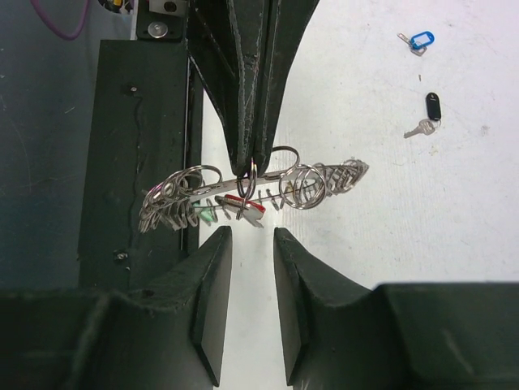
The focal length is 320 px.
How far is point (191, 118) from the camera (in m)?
0.468
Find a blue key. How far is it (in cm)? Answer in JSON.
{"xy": [417, 45], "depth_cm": 51.6}
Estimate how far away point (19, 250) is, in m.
0.409
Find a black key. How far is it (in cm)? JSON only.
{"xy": [431, 99], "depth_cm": 49.7}
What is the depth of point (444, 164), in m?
0.476
